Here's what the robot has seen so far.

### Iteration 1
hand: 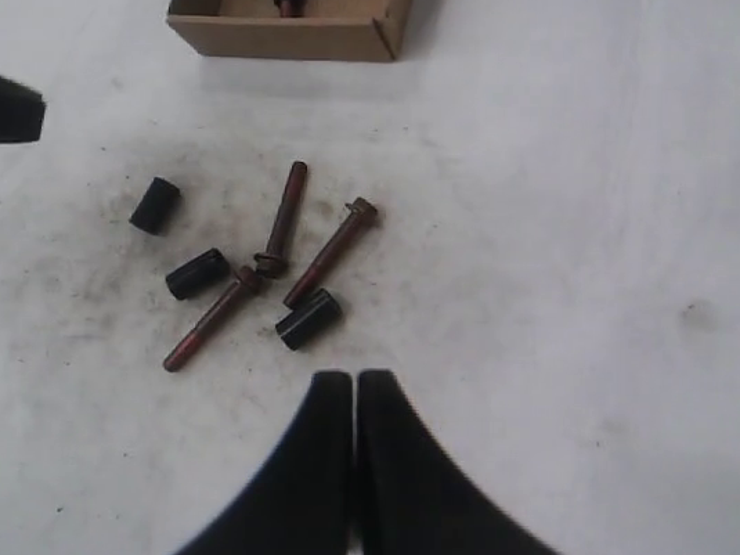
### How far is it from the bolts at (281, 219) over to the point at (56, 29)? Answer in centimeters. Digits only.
29.3

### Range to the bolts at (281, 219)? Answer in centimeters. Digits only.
39.9

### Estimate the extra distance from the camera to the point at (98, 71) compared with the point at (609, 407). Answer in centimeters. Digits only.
18.2

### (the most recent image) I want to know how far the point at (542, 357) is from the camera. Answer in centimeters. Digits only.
33.7

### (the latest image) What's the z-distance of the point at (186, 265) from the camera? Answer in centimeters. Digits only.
40.4


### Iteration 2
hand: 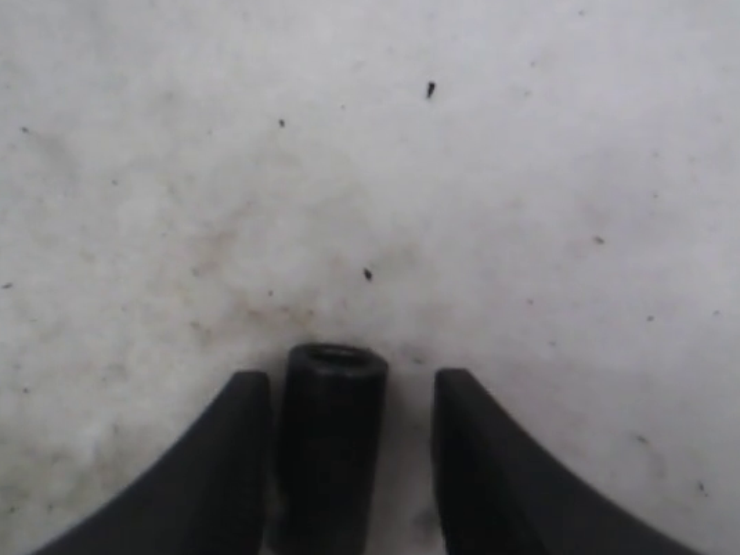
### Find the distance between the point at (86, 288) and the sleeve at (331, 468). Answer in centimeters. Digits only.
5.4

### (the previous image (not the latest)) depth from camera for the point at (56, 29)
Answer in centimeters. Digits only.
53.4

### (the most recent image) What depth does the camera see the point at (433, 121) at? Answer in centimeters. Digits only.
12.3


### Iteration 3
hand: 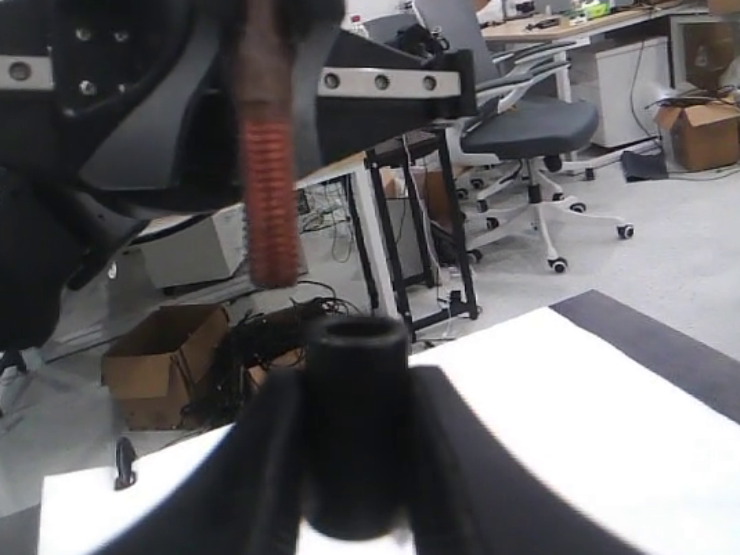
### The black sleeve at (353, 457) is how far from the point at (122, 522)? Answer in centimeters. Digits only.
63.5

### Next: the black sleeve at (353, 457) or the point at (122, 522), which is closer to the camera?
black sleeve at (353, 457)

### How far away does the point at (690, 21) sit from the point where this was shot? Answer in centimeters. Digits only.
328.7

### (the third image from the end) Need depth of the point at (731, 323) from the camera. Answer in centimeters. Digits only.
31.7

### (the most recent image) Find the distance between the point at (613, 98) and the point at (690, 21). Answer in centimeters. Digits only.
49.2

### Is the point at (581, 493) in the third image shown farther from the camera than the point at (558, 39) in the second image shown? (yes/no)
yes

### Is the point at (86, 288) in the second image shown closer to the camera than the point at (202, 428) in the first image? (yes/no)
yes

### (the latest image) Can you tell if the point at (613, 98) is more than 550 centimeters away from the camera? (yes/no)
no

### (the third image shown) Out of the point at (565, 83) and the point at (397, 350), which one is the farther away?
point at (565, 83)

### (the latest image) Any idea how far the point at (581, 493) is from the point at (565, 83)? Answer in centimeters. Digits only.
313.7

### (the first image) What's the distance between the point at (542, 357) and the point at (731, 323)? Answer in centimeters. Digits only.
8.4

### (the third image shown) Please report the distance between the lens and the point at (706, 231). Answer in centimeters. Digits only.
266.1

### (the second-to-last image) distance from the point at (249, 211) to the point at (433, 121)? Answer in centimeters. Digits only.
3.7

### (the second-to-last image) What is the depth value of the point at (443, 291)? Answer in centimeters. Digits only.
12.8

